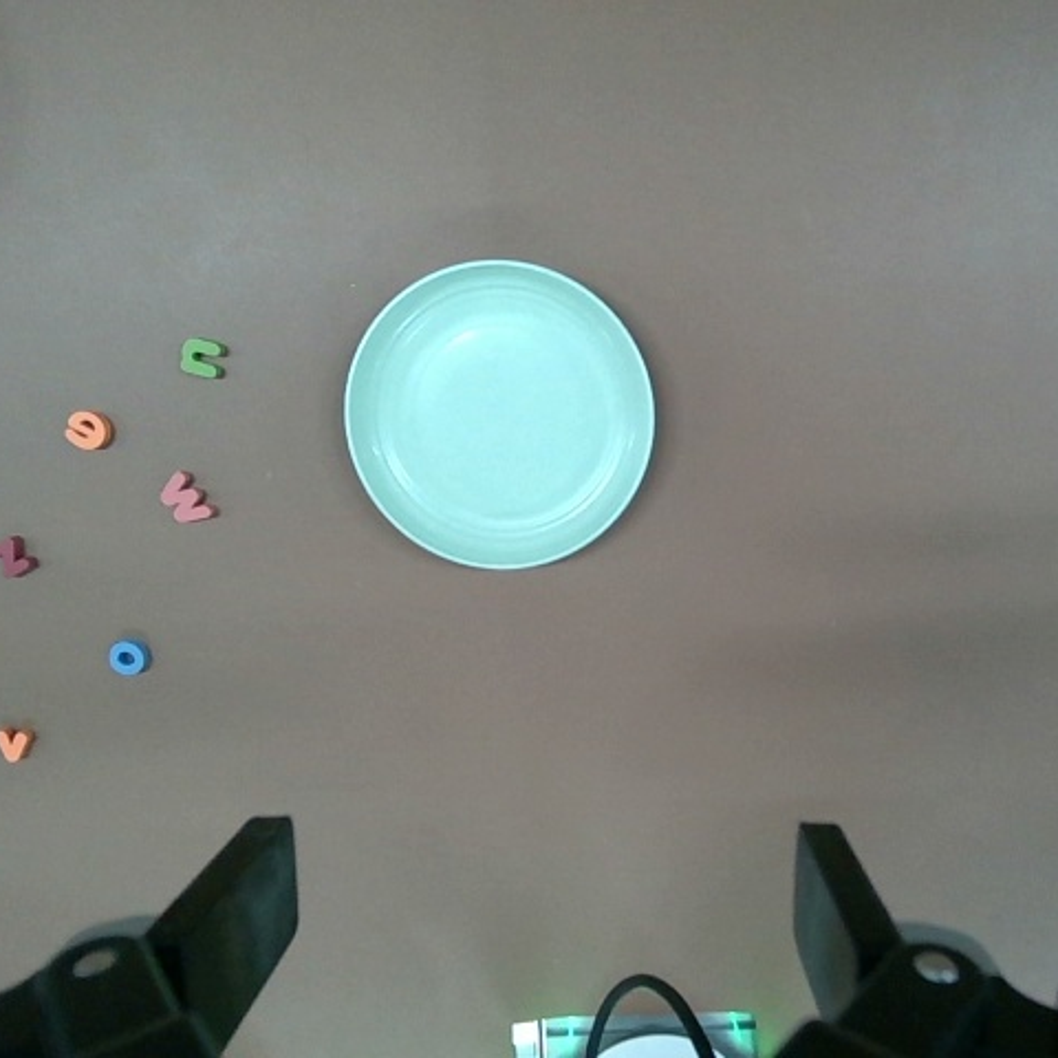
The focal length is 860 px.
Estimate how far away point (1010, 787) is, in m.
0.641
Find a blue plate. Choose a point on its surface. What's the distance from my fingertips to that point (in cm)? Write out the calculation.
Where the fingertips would meet: at (553, 843), depth ≈ 16.4 cm
Blue plate: at (499, 395), depth ≈ 56.6 cm
Ahead = object depth − fingertip depth = 56.6 − 16.4 = 40.2 cm
Right of the fingertips ≈ -6.2 cm
Down from the fingertips ≈ -15.0 cm
Total distance = √(ahead² + right² + down²) = √(40.2² + (-6.2)² + (-15.0)²) = 43.4 cm
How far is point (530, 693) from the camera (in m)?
0.620
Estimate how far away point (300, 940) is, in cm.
66.7
